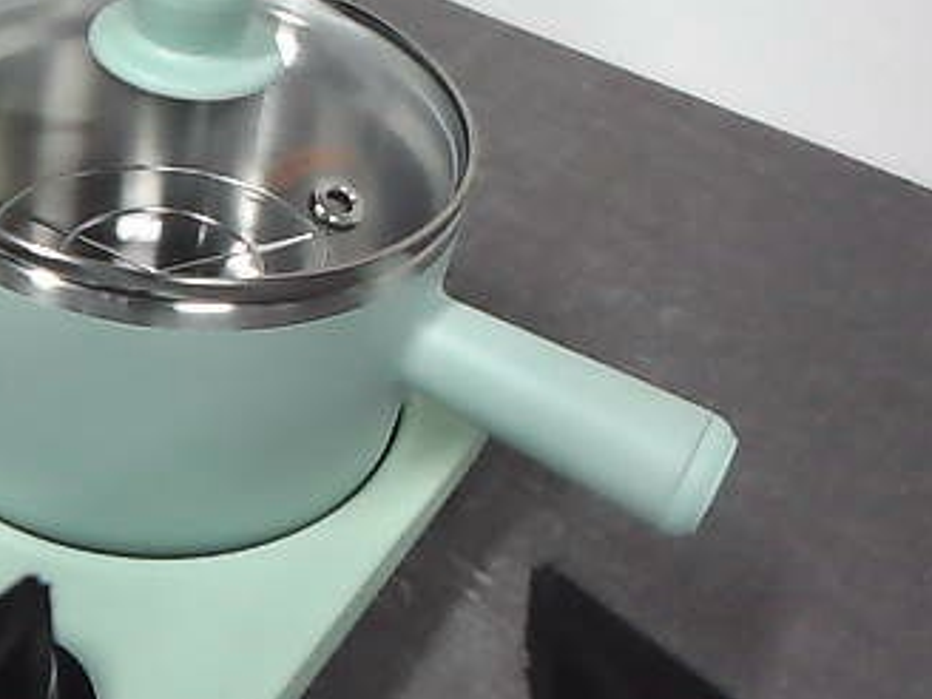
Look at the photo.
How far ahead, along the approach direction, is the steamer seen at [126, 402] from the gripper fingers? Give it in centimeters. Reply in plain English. The approach depth from the fingertips to the steamer seen at [126, 402] is about 16.3 cm.
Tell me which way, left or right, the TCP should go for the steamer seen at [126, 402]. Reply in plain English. Horizontally, the steamer seen at [126, 402] is offset from the gripper to the left.
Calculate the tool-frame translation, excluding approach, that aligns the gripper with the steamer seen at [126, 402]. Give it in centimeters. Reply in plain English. The sideways and vertical offset from the gripper's axis to the steamer seen at [126, 402] is 3.8 cm to the left and 5.5 cm down.
